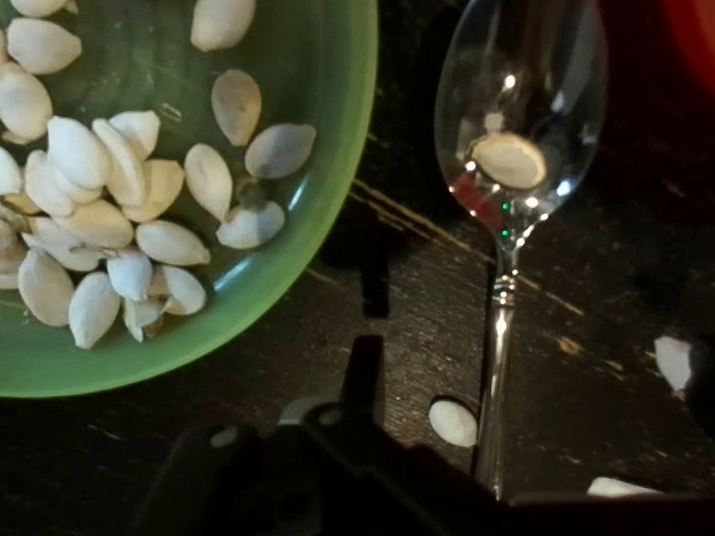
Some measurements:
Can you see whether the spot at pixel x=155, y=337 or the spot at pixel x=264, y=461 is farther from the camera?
The spot at pixel x=155, y=337.
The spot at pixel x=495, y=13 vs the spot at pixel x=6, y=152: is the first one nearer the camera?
Yes.
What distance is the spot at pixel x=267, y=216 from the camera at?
6.8in.
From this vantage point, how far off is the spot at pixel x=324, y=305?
7.4in.
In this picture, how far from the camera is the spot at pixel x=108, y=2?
6.5in.
